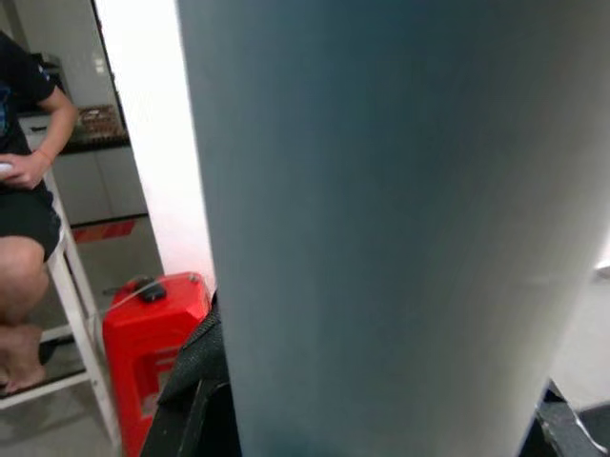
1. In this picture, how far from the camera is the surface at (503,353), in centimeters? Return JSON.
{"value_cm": 5.4}
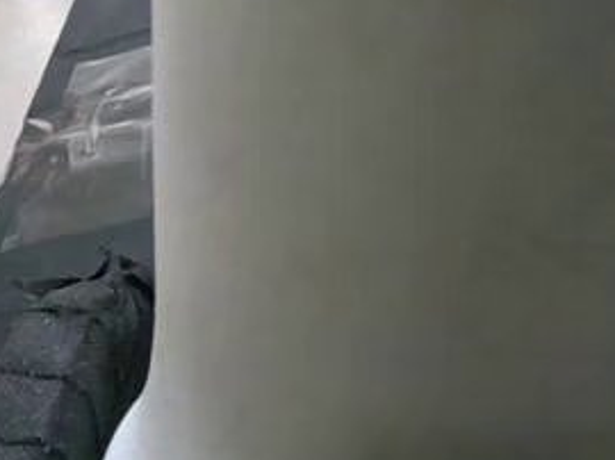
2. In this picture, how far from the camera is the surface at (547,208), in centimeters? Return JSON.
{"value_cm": 5.2}
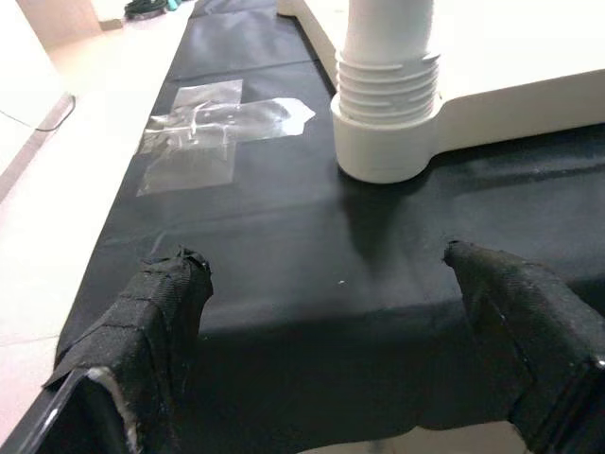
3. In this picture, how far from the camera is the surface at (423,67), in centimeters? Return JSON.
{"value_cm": 18.3}
